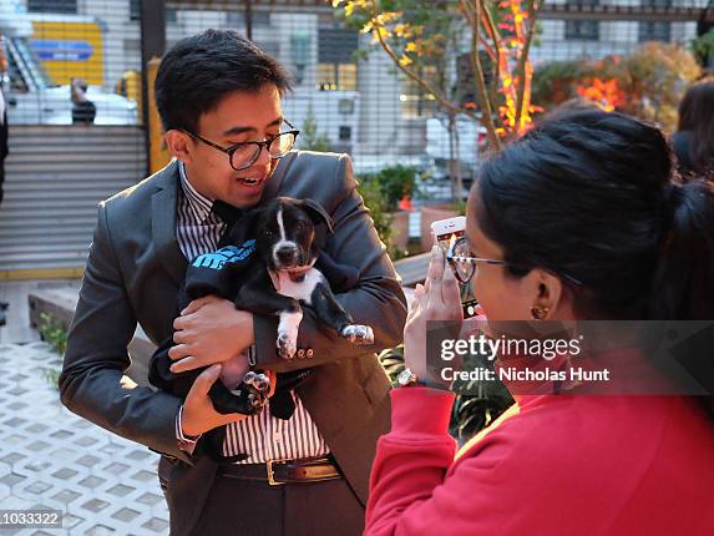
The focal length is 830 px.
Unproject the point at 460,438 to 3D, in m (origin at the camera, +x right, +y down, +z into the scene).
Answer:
(0.57, 0.93, 4.56)

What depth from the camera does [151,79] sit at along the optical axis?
28.4 feet

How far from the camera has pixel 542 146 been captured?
1361 millimetres

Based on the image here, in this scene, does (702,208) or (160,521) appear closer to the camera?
(702,208)

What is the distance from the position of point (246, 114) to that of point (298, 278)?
41 centimetres

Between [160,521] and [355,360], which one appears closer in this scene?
[355,360]

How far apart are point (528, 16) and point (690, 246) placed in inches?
166

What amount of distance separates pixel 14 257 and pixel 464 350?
8.14 meters

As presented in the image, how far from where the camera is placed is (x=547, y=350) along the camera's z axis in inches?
57.8

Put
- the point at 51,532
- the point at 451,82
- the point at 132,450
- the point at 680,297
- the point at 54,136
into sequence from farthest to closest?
1. the point at 451,82
2. the point at 54,136
3. the point at 132,450
4. the point at 51,532
5. the point at 680,297

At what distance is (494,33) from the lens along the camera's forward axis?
5.18 m

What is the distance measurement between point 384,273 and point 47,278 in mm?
7590

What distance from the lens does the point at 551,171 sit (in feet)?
4.35

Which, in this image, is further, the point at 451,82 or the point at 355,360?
the point at 451,82

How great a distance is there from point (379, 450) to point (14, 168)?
826 cm

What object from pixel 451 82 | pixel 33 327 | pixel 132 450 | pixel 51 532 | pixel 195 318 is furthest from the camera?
pixel 451 82

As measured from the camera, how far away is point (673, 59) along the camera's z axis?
38.5 ft

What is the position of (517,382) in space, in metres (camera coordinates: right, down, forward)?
(0.29, 0.21, 1.52)

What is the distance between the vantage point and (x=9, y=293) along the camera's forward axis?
8448 millimetres

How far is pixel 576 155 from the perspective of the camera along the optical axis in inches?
52.2

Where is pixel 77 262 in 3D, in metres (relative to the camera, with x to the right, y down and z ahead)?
(-3.01, -0.06, 8.99)

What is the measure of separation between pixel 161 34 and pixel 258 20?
10.0 ft

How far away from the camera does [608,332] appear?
4.47ft
